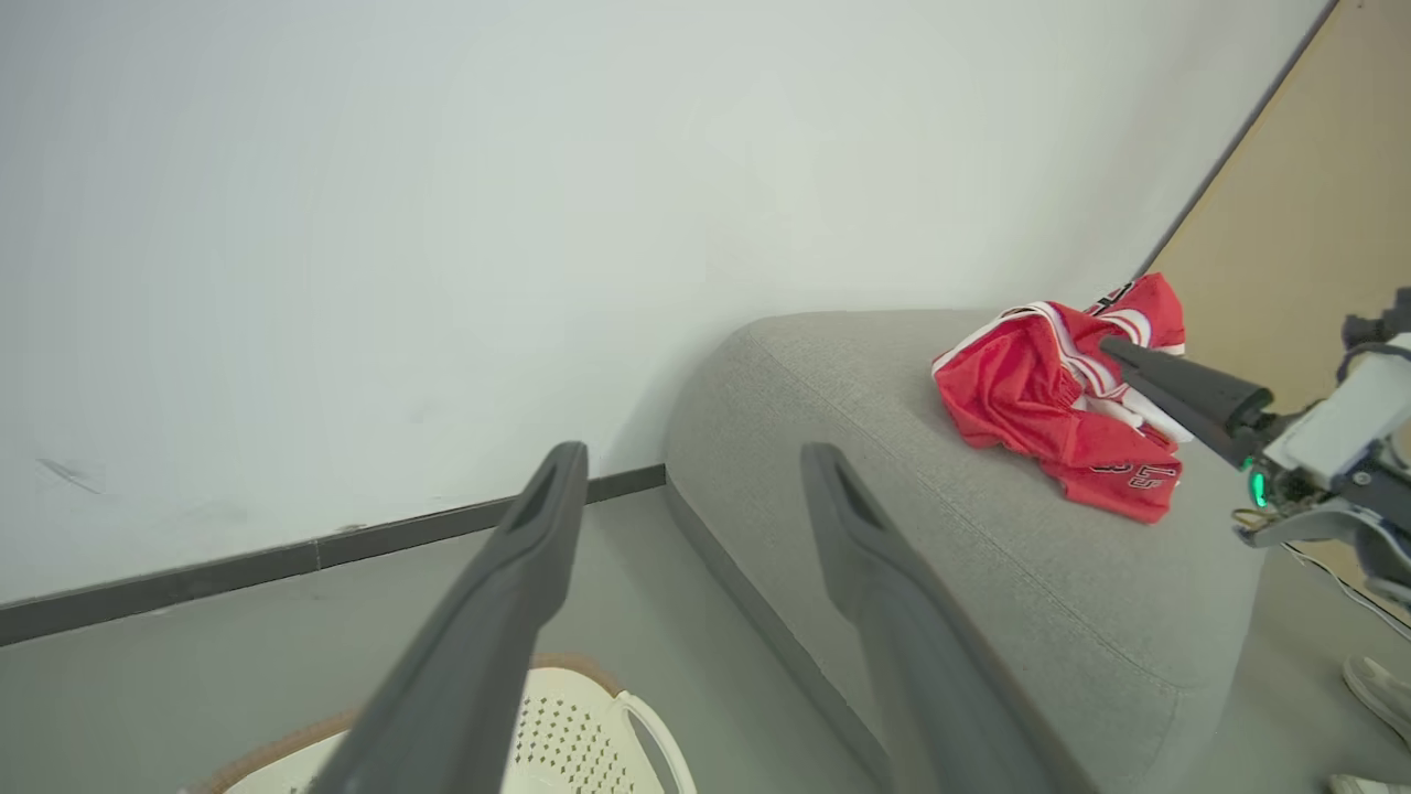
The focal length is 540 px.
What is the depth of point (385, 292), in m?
0.42
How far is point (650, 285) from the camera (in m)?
0.56
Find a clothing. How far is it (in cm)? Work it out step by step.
Position in the image: (1036, 395)
Endpoints: (1047, 303), (1095, 505)
Size in pixels = √((1095 - 1047)² + (505 - 303)²) = 208 px
Actual size ≈ 17.2 cm
Depth = focal length · actual size / size in pixels = 540 · 17.2 / 208 = 44.7 cm
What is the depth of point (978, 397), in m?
0.47
